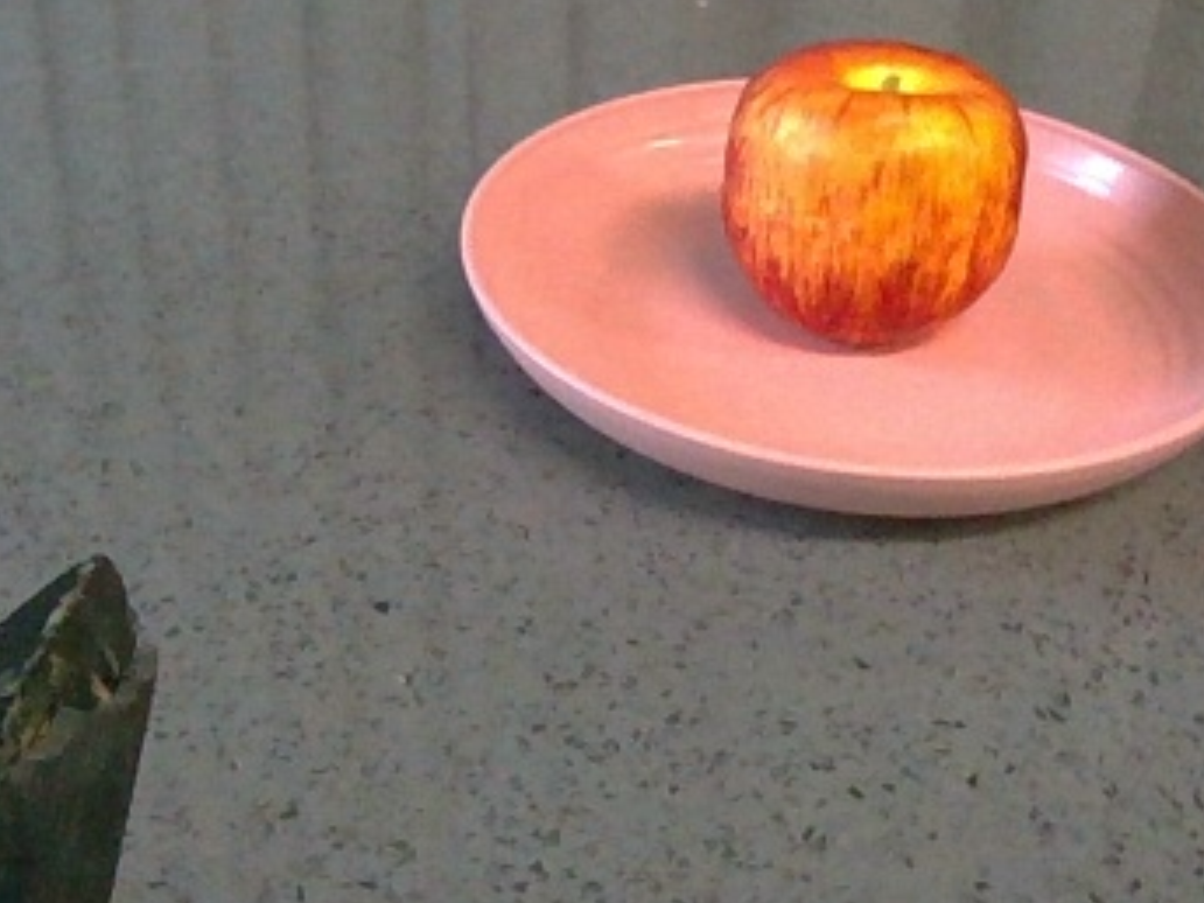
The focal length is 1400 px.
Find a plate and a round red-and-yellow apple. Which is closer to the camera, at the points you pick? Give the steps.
Plate: at (1125, 330), depth ~ 33.1 cm
Round red-and-yellow apple: at (876, 155), depth ~ 29.3 cm
Depths: 29.3 < 33.1
Answer: round red-and-yellow apple
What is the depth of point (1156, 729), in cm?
23.7
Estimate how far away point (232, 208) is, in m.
0.41
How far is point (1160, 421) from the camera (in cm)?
28.7
